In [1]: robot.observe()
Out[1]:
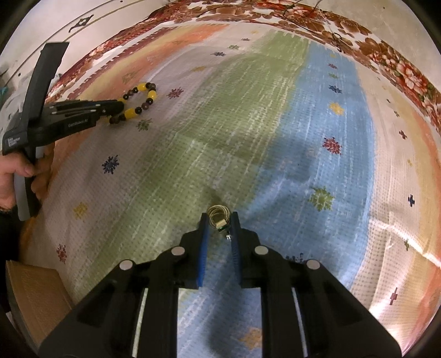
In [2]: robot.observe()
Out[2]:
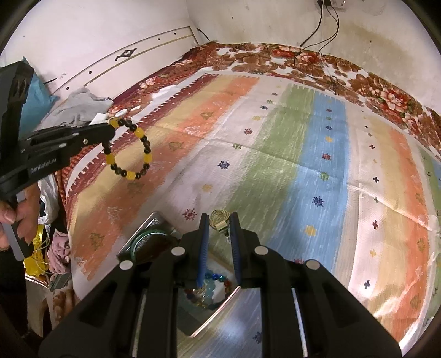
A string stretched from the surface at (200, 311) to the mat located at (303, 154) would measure 344 mm.
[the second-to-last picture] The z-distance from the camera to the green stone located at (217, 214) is 123 mm.
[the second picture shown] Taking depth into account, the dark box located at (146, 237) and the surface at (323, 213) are 280 mm apart.
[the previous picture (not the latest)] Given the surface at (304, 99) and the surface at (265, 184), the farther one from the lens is the surface at (304, 99).
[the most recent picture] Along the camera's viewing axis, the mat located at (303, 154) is 328 mm out.
